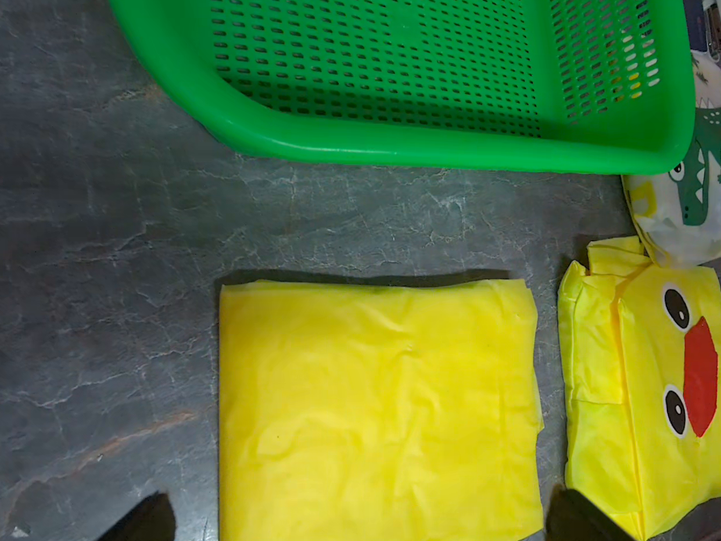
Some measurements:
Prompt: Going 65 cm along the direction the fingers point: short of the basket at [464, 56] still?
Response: no

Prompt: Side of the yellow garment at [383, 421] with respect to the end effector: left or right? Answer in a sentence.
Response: Horizontally, the yellow garment at [383, 421] is offset from the gripper to the right.

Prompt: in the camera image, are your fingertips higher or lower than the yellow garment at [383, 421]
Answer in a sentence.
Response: The fingertips are lower in the camera image.

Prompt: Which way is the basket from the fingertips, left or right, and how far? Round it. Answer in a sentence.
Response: The lateral offset of the basket from the gripper fingertips is 8 cm right.

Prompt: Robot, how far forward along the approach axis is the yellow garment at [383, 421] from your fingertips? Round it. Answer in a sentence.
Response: For the fingertips to be even with the yellow garment at [383, 421], the arm must advance 12 cm.

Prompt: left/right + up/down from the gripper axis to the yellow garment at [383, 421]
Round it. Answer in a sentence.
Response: Aligning the claw with the yellow garment at [383, 421] in the gripper frame takes 1 cm right and 9 cm down.

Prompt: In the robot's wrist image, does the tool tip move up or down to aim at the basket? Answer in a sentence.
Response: To point straight at the basket, the robot's hand shifts in its camera picture up.

